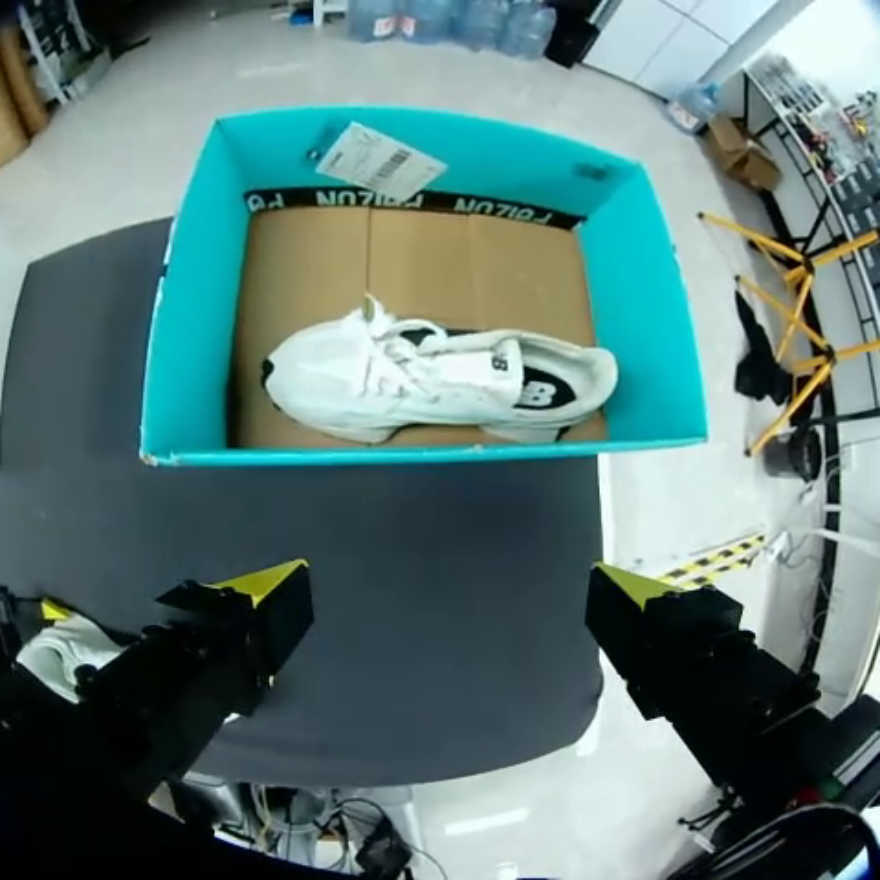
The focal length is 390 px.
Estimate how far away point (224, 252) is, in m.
0.286
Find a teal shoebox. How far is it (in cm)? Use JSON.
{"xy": [499, 169], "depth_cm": 32.0}
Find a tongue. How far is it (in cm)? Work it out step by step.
Location: (495, 367)
Edges: (451, 384), (523, 370)
Span in the image = √((523 - 451)² + (384 - 370)²) = 73 px
Physical span ≈ 5.4 cm
Distance = focal length · physical span / span in the image = 390 · 5.4 / 73 = 28.8 cm
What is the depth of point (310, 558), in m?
0.339
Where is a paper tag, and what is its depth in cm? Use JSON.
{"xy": [365, 156], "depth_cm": 29.0}
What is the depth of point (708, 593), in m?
0.076
